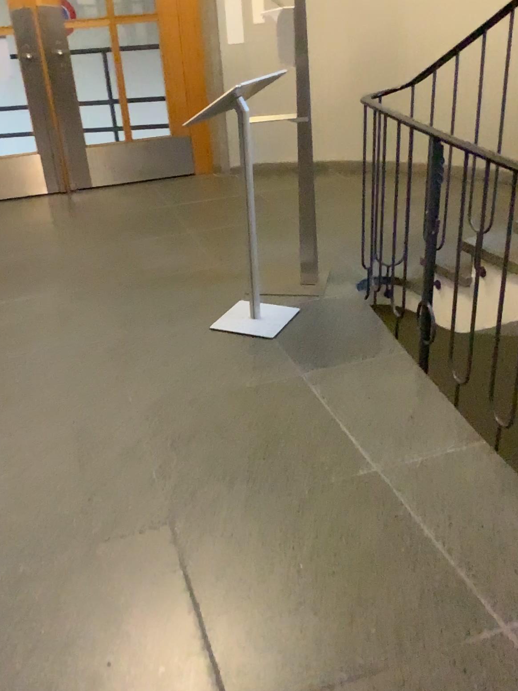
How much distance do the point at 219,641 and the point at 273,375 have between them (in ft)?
4.26

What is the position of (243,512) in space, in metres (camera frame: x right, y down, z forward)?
(-0.05, 0.51, 2.13)

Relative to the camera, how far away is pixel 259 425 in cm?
255

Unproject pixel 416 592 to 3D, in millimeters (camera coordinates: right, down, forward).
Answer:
(406, 637, 1818)

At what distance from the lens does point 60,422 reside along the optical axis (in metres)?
2.63

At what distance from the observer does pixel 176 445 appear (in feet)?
8.08

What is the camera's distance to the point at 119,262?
412cm

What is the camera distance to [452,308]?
3.07 m

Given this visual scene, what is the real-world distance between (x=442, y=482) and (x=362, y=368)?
0.75 meters

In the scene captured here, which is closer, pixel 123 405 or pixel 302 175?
pixel 123 405

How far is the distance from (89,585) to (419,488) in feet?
3.34

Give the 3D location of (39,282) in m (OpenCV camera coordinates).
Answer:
(-1.22, -0.35, 3.92)

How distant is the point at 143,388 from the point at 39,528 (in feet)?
2.73

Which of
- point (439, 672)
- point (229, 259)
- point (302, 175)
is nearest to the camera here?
point (439, 672)

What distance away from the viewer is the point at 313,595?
1.83m

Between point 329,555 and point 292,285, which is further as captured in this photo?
point 292,285

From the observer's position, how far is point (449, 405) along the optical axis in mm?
2561

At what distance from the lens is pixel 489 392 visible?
2.40 m

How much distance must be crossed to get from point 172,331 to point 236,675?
186cm

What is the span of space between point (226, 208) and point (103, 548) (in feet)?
10.8

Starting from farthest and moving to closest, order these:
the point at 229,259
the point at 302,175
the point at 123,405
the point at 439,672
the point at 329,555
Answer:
the point at 229,259 > the point at 302,175 > the point at 123,405 > the point at 329,555 > the point at 439,672

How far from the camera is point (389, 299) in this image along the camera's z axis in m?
3.47
